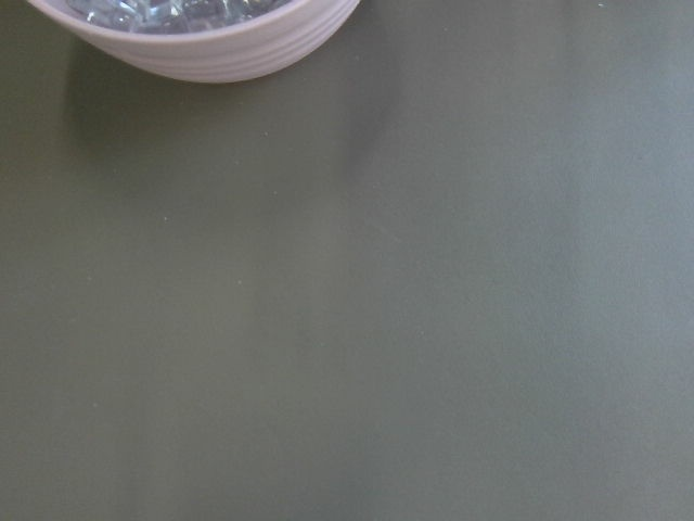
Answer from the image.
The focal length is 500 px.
<question>Find the distance between the point at <110, 267> and the camera. Reply in plain English.</question>
<answer>About 28.2 cm from the camera.</answer>
<question>Give the 3D distance separating the point at <110, 267> and the point at <509, 301>. Reply in plain English.</question>
<answer>Around 22.1 cm.</answer>
<question>Checking: how far is the point at <5, 491> from my camera right now? Reply in plain English.</question>
<answer>Roughly 26.2 cm from the viewpoint.</answer>
<question>depth from camera for the point at <509, 301>
Reply in plain English.</question>
<answer>Its depth is about 26.9 cm.</answer>
<question>Say whether the point at <309, 341> is located less than 10 cm from the camera that shot this.</question>
<answer>Nope.</answer>
<question>The point at <318, 506> closer than 37 cm to the lens?</question>
<answer>Yep.</answer>
<question>Please report the distance between the lens and the point at <33, 441>. Reply in plain English.</question>
<answer>Roughly 26.6 cm.</answer>
<question>Quick one: depth of the point at <598, 24>? Reply in plain English.</question>
<answer>Roughly 29.6 cm from the viewpoint.</answer>
